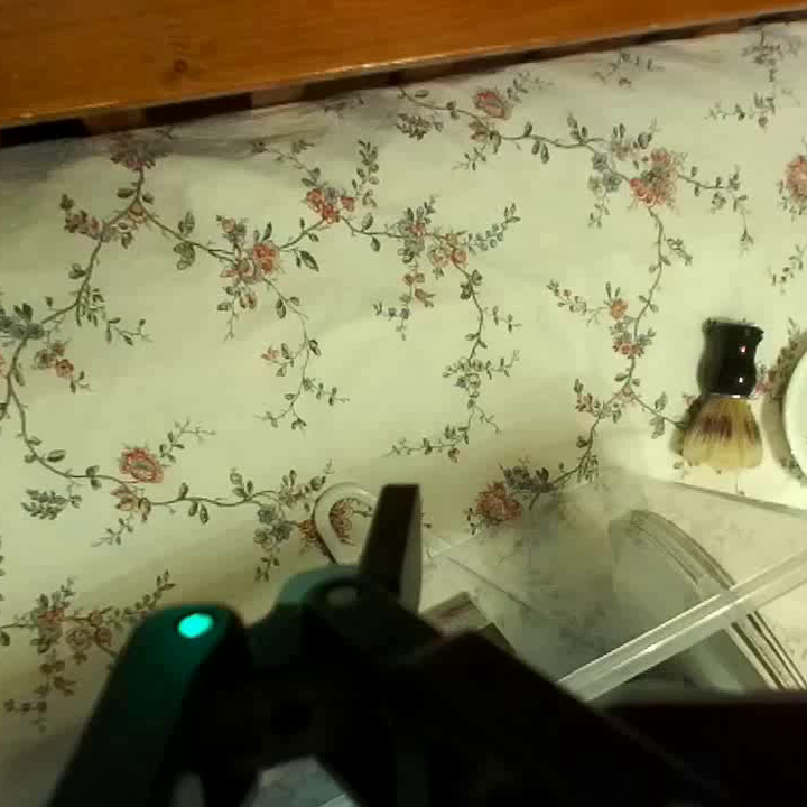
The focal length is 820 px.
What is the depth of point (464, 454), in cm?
56.0
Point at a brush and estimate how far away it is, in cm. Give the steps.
Location: (723, 435)
Edges: (721, 469), (722, 322)
Size in the image = √((722 - 721)² + (469 - 322)²) = 147 px
True size ≈ 10.5 cm
Depth = focal length × true size / size in the image = 820 × 10.5 / 147 = 58.6 cm
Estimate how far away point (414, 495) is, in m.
0.15
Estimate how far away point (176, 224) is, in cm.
49.3
